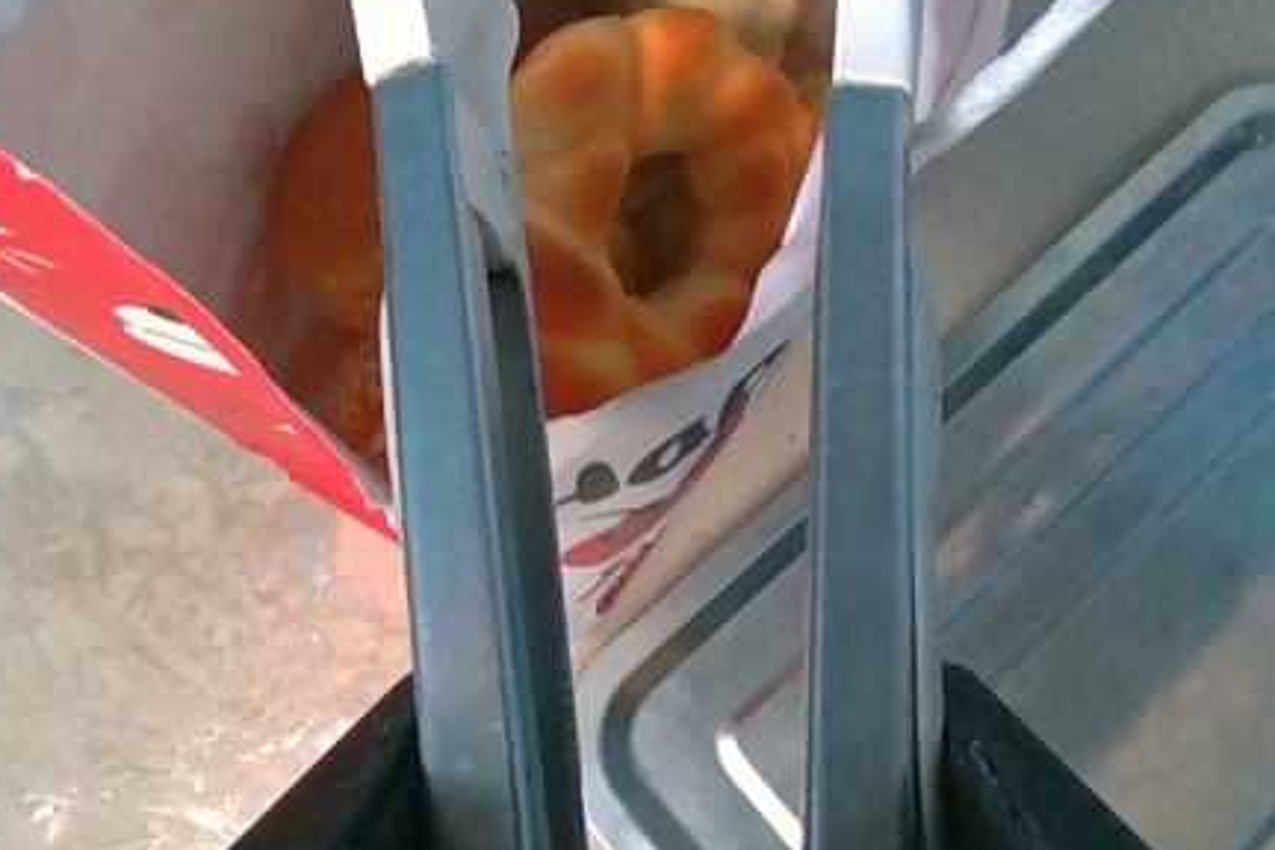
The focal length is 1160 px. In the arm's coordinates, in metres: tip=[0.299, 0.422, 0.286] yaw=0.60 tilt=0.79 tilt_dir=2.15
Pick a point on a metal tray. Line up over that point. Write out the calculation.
Metal tray: at (1273, 517)
Spot straight below the gripper: (672, 707)
Offset right in the image ~ 0.195 m
Offset up in the image ~ 0.057 m
Image right, in the arm's axes = (cos(yaw), sin(yaw)) = (cos(0.60), sin(0.60)) = (0.825, 0.565)
Image up, in the arm's axes = (-sin(yaw), cos(yaw)) = (-0.565, 0.825)
Move = offset right * image right + offset up * image up = 0.195 * (0.825, 0.565) + 0.057 * (-0.565, 0.825) = (0.129, 0.157) m
Target = tip + move = (0.299, 0.422) + (0.129, 0.157) = (0.428, 0.579) m
Distance to move = sqrt(0.129**2 + 0.157**2) = 0.203 m
Already lined up (within 0.02 m)? 0.203 >= 0.02, so no
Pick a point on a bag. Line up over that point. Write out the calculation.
Bag: at (60, 95)
Spot straight below the gripper: (672, 707)
Offset right in the image ~ -0.111 m
Offset up in the image ~ 0.106 m
Image right, in the arm's axes = (cos(yaw), sin(yaw)) = (cos(0.60), sin(0.60)) = (0.825, 0.565)
Image up, in the arm's axes = (-sin(yaw), cos(yaw)) = (-0.565, 0.825)
Move = offset right * image right + offset up * image up = -0.111 * (0.825, 0.565) + 0.106 * (-0.565, 0.825) = (-0.151, 0.025) m
Target = tip + move = (0.299, 0.422) + (-0.151, 0.025) = (0.148, 0.447) m
Distance to move = sqrt((-0.151)**2 + 0.025**2) = 0.153 m
Already lined up (within 0.02 m)? 0.153 >= 0.02, so no
